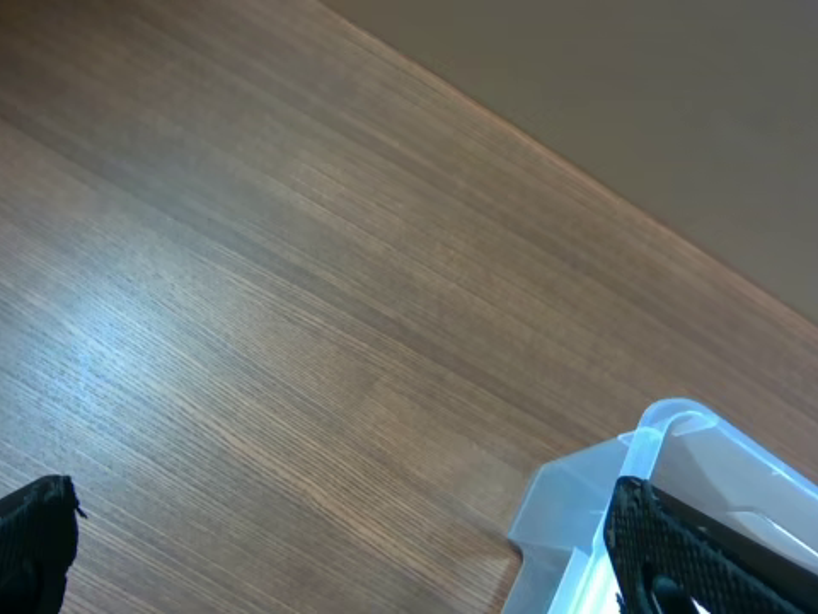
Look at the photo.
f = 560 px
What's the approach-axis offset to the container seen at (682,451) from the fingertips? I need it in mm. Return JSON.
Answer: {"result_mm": 171}
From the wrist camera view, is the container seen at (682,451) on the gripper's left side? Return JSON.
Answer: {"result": false}
